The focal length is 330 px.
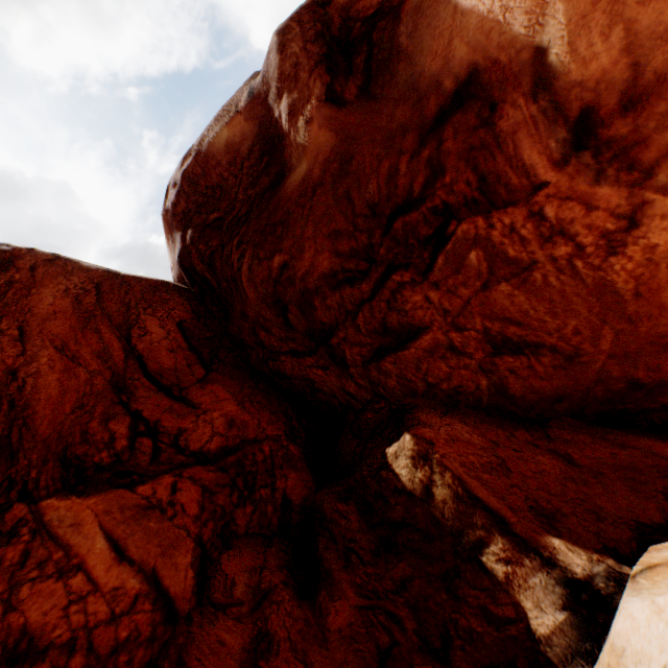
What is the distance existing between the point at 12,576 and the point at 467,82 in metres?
10.7

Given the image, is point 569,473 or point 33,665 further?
point 569,473

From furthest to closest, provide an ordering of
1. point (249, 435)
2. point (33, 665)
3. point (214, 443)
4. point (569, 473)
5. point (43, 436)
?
point (249, 435) → point (214, 443) → point (43, 436) → point (569, 473) → point (33, 665)

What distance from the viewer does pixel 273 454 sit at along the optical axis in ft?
29.4

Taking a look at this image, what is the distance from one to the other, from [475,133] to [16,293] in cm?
1093

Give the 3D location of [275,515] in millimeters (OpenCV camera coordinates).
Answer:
(-1392, 4274, 7883)

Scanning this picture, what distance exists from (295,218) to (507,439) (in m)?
7.07

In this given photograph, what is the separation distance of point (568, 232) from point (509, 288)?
1.20 m

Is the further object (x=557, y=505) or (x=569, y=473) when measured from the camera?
(x=569, y=473)

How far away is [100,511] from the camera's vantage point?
578cm

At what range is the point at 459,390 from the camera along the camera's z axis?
7.75 meters

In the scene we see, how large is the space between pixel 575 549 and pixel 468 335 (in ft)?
12.3

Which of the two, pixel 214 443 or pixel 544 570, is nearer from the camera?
pixel 544 570

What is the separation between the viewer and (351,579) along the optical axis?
19.0 feet

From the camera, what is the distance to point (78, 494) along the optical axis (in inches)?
230

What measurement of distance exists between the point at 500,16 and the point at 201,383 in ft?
33.3

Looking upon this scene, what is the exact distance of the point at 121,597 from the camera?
5168 mm

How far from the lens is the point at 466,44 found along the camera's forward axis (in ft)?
19.2

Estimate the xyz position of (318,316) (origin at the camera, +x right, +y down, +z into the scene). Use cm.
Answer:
(-39, -45, 864)

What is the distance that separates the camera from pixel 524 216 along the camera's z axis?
18.1 ft

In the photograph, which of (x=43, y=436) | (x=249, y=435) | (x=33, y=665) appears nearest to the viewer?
(x=33, y=665)

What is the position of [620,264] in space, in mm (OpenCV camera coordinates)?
(4423, -1072, 5156)

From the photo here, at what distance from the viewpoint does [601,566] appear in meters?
4.54
